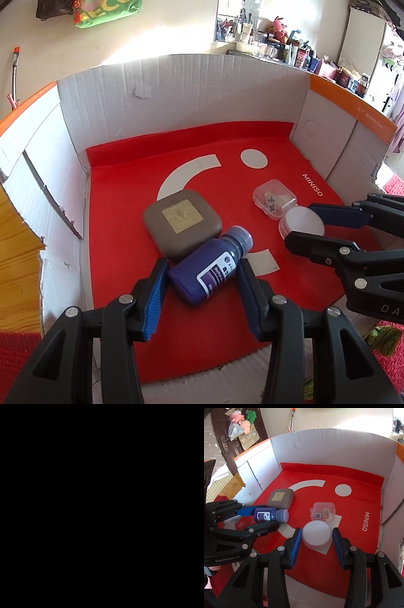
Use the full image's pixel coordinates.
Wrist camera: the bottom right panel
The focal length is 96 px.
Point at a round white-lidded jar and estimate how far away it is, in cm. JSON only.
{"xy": [316, 536], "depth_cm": 11.4}
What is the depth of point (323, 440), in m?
0.136
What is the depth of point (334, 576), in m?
0.088
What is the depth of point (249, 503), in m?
0.188
